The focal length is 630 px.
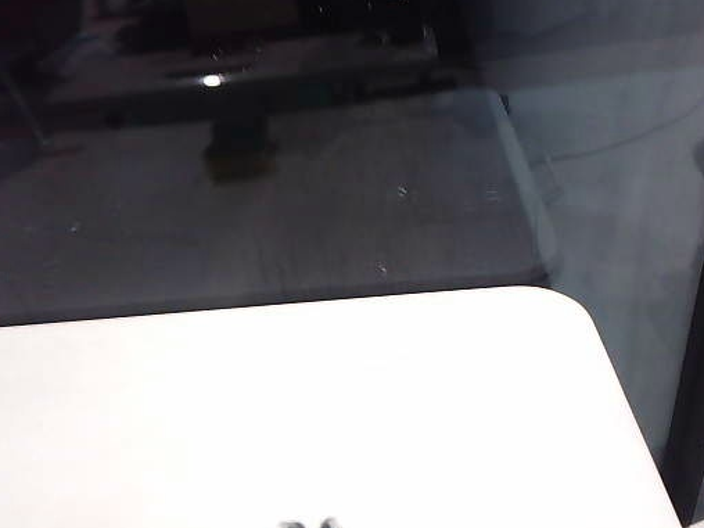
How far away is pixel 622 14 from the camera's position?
0.406 metres

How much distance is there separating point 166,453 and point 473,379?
197mm

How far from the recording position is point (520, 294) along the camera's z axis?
477 mm

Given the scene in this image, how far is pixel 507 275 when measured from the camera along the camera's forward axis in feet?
1.665

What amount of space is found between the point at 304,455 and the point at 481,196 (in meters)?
0.229

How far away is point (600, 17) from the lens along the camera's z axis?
407 mm

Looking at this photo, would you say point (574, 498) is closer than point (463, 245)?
Yes

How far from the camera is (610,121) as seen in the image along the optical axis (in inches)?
17.46

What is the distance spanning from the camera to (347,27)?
0.407 meters

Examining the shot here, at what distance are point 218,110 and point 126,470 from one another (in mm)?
238

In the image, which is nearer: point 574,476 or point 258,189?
point 574,476

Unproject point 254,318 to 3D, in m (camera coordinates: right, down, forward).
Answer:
(-0.076, 0.042, 0.495)

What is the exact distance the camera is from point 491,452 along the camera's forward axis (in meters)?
0.353

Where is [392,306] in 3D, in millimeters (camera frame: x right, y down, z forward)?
(32, 33, 485)

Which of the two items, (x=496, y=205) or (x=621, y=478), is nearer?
(x=621, y=478)

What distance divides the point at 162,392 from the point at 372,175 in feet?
0.696

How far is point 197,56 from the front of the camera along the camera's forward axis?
0.414m

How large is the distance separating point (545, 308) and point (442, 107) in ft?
0.533

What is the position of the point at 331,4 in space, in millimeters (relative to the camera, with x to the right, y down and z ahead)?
(-12, -161, 399)

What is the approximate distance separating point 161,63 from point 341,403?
0.249 metres

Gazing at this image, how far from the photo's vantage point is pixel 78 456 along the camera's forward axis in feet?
1.301
